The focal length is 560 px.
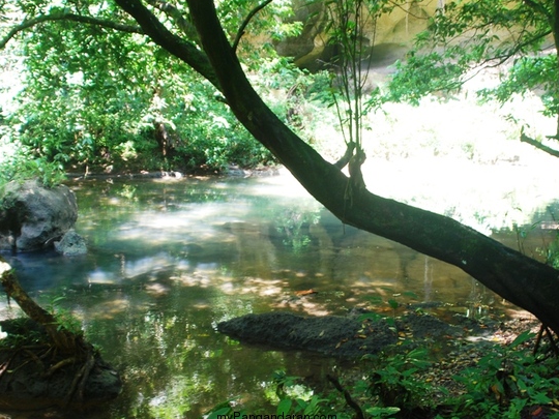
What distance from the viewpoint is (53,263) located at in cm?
875

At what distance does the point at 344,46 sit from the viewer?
3.38 m

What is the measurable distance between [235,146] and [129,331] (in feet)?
49.4

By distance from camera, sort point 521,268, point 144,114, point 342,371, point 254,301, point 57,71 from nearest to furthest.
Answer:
1. point 521,268
2. point 342,371
3. point 254,301
4. point 57,71
5. point 144,114

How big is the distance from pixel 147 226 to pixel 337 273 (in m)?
4.82

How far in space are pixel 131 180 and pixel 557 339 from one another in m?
15.7

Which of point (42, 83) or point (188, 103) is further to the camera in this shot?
point (188, 103)

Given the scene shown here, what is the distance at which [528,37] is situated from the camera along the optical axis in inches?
231

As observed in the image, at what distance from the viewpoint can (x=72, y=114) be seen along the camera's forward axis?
53.2 ft

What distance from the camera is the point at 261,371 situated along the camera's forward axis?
15.9ft

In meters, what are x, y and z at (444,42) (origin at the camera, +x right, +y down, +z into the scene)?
(2.01, -2.03, 6.79)

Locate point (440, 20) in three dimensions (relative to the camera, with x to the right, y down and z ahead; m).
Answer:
(1.80, -2.12, 6.23)

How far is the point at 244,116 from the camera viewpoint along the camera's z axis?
137 inches

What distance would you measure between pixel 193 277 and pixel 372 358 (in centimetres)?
403

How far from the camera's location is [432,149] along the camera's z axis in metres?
22.2

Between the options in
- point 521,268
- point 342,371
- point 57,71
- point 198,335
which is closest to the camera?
point 521,268

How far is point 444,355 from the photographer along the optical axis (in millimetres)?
4891

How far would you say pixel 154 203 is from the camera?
13853 millimetres

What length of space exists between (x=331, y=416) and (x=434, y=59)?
624cm

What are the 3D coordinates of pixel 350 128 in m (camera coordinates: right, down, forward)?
(0.41, -0.47, 3.25)

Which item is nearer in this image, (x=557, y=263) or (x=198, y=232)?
(x=557, y=263)

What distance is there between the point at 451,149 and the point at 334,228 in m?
12.2

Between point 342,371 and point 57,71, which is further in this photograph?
point 57,71
